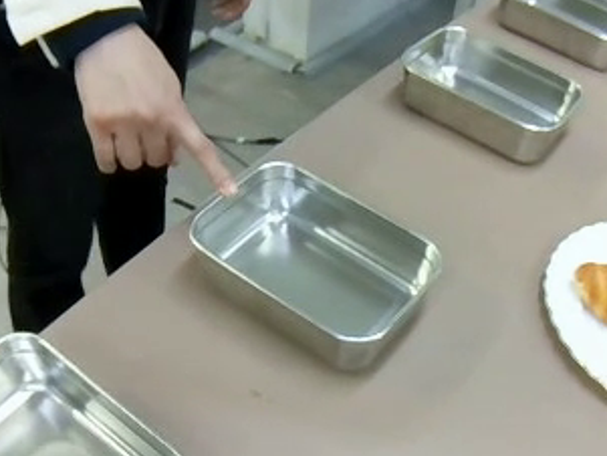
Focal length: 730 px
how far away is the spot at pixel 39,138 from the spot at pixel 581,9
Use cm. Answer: ~78 cm
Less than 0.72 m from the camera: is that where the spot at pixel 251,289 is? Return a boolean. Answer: true
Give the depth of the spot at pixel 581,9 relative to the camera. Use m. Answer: ~0.99 m
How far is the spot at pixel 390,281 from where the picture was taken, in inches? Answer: ~24 in
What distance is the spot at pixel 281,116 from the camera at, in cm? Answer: ~227 cm
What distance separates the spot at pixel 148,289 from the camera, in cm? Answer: ~60 cm
